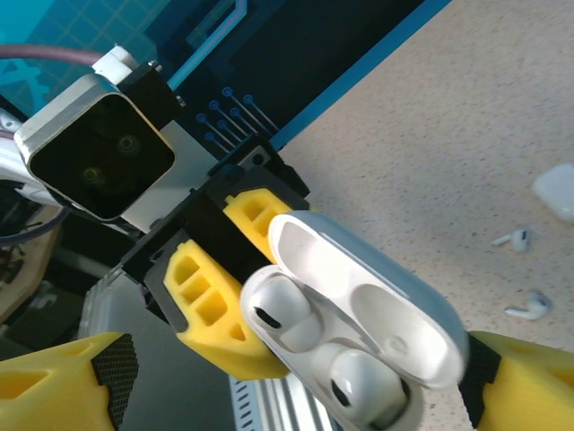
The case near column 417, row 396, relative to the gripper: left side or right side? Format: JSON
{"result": "right"}

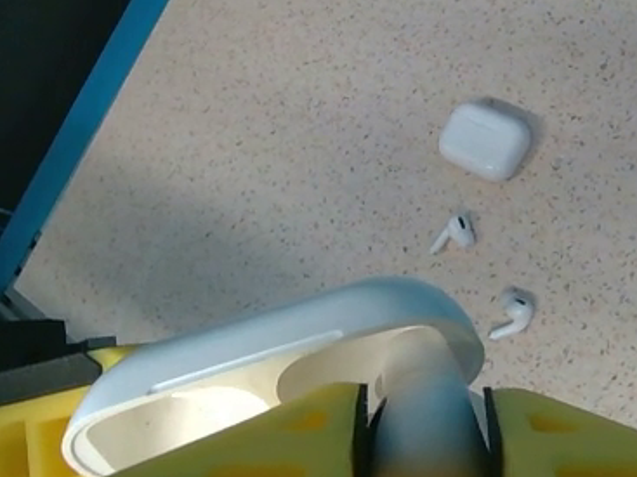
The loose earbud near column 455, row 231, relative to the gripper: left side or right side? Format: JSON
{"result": "right"}

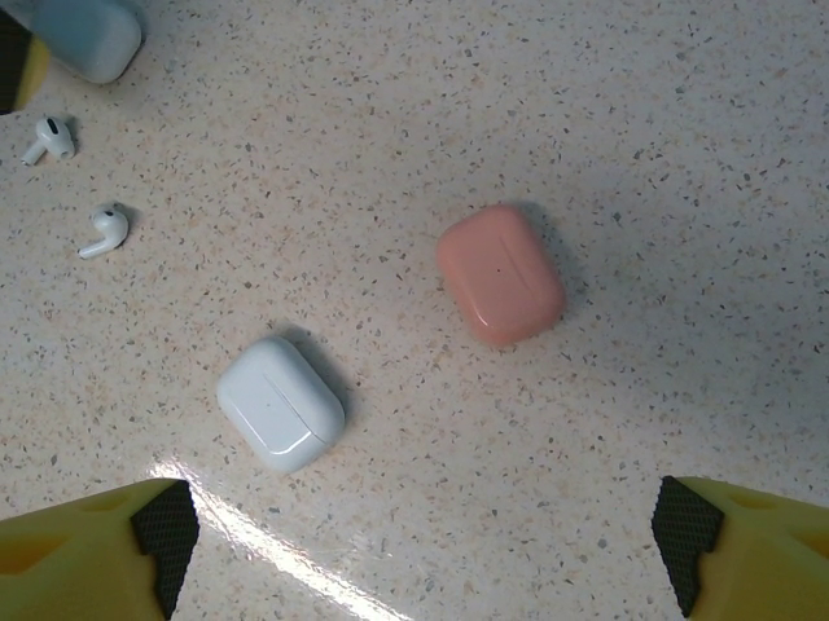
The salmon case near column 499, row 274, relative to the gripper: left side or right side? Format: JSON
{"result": "right"}

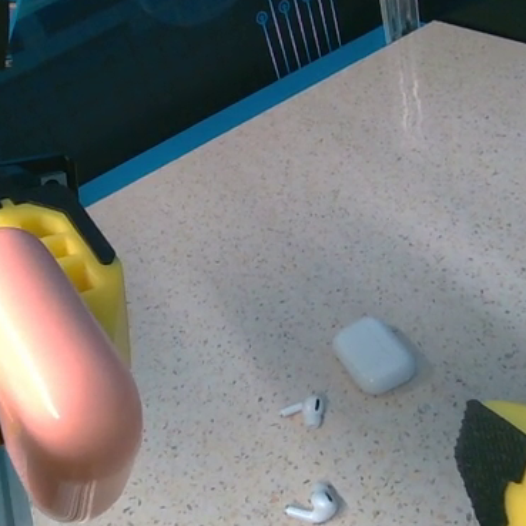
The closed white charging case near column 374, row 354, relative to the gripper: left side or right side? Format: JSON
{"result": "right"}

